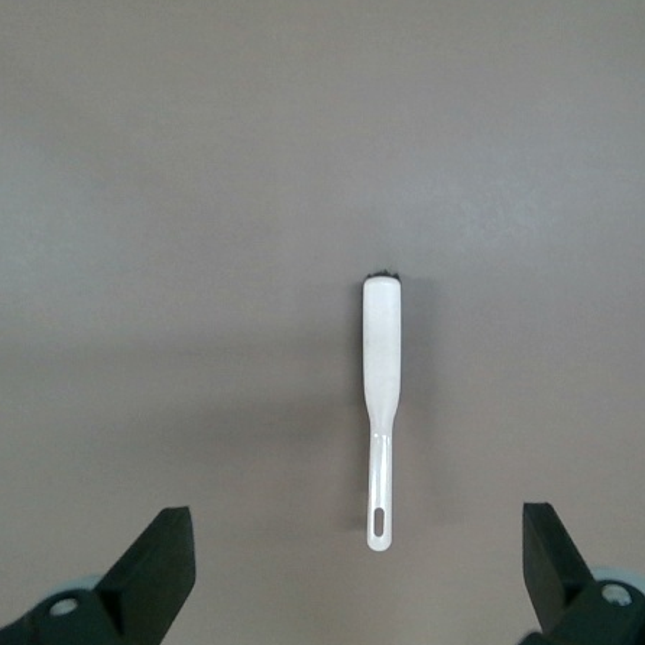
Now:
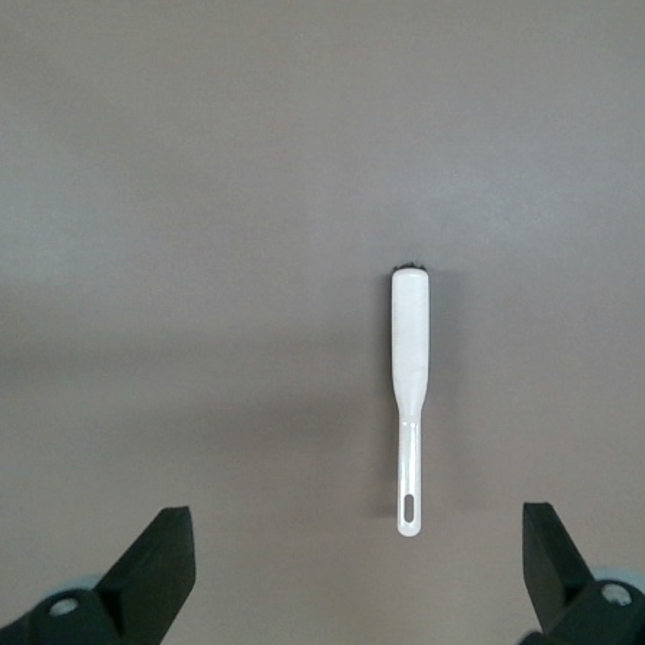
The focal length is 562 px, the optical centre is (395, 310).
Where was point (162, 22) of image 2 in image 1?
[132, 24]
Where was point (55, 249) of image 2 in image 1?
[23, 254]
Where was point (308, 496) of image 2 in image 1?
[280, 507]
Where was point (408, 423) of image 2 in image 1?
[379, 434]
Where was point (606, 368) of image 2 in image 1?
[584, 378]
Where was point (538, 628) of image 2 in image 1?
on the gripper
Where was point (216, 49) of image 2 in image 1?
[186, 52]
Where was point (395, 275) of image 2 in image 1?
[367, 283]
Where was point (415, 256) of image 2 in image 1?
[389, 264]
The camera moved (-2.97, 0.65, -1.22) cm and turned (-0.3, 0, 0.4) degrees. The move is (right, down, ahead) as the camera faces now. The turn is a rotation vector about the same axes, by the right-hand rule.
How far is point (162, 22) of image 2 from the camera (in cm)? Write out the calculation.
In image 1: (132, 24)
Lens distortion: small
Without the rotation = (132, 24) rotated by (0.3, 0, -0.4) degrees = (129, 22)
Parallax in x = 129 - 162 = -33 px
Pixels from centre = 129 - 395 = -266 px
Depth = (focal length · move right - pixels from centre · move ahead) / parallax = (562 · (-2.97) - (-266) · (-1.22)) / (-33) = (-1669.14 - 324.52) / (-33) = -1993.66 / (-33) = 60.4 cm
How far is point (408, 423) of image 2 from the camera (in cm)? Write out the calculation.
In image 1: (379, 434)
Lens distortion: small
Without the rotation = (379, 434) rotated by (0.3, 0, -0.4) degrees = (380, 431)
Parallax in x = 380 - 408 = -28 px
Pixels from centre = 380 - 395 = -15 px
Depth = (focal length · move right - pixels from centre · move ahead) / parallax = (562 · (-2.97) - (-15) · (-1.22)) / (-28) = (-1669.14 - 18.3) / (-28) = -1687.44 / (-28) = 60.3 cm
